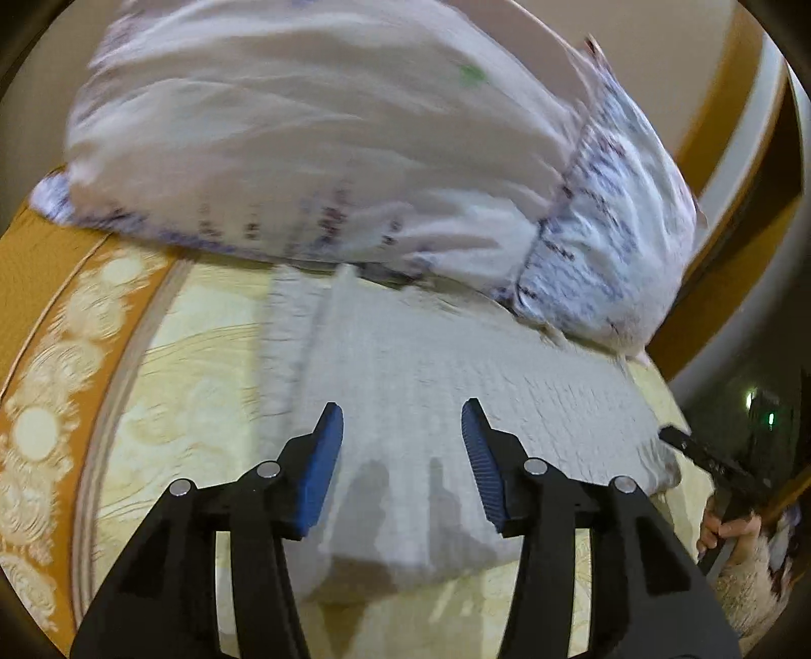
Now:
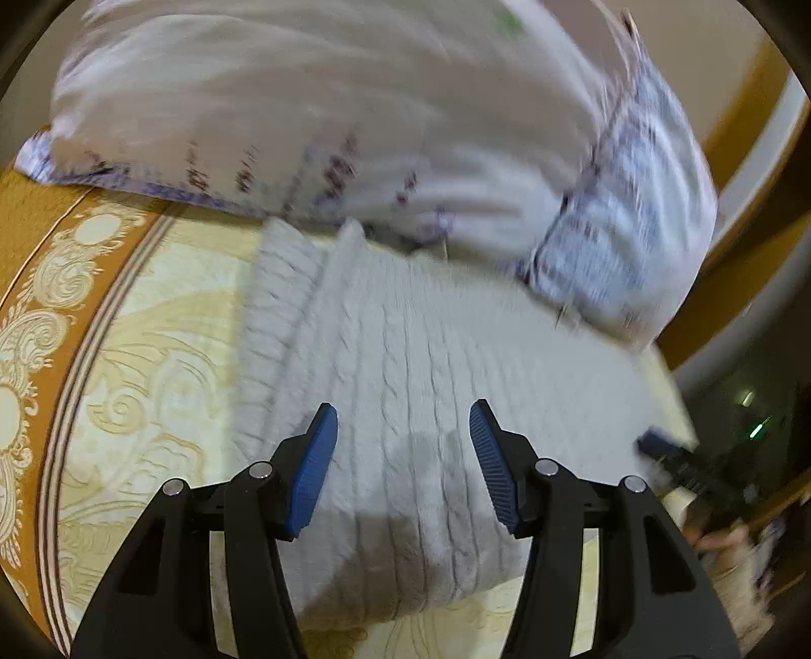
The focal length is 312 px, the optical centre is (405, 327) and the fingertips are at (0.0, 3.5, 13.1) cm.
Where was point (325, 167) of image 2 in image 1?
[320, 216]
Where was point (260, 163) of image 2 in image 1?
[263, 214]
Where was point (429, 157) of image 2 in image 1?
[410, 201]
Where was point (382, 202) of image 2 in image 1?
[372, 243]
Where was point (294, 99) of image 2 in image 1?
[290, 158]
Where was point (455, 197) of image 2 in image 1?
[437, 235]
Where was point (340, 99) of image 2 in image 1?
[329, 156]
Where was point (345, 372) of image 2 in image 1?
[347, 389]
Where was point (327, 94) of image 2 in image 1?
[318, 153]
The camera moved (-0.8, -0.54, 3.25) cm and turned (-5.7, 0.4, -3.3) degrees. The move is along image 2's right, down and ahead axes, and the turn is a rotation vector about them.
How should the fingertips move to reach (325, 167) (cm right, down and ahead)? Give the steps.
Same point in image 1: (320, 216)
Lens distortion: too large to triangulate
Depth by eye ~ 18.2 cm
Right of the camera ~ -5.3 cm
Down from the camera ~ -10.6 cm
From the fingertips = (right, down, depth) - fingertips = (-5.3, -10.6, 18.2) - (0.0, 3.5, 13.1) = (-5.3, -14.1, 5.1) cm
Between the fingers? no
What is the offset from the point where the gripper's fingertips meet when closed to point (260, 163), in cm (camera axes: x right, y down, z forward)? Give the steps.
Same point in image 1: (263, 214)
Lens distortion: too large to triangulate
Depth by eye ~ 16.4 cm
Right of the camera ~ -9.3 cm
Down from the camera ~ -10.5 cm
From the fingertips = (right, down, depth) - fingertips = (-9.3, -10.5, 16.4) - (0.0, 3.5, 13.1) = (-9.3, -14.0, 3.3) cm
Between the fingers? no
